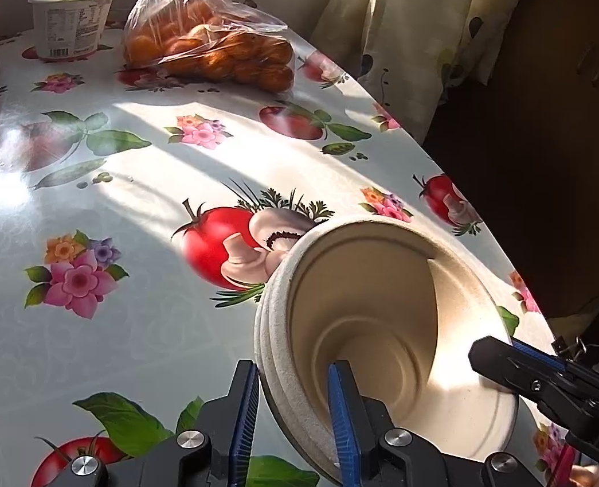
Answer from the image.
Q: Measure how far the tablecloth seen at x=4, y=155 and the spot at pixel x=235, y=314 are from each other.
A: Roughly 21.8 cm in a straight line.
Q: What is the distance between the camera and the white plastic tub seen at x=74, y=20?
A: 27.9 cm from the camera.
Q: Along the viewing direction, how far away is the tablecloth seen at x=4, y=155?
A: About 19.1 cm.
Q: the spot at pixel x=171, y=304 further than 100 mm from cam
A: yes
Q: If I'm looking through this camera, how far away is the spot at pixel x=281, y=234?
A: Estimated at 23.5 cm.
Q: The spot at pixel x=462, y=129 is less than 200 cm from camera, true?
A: yes
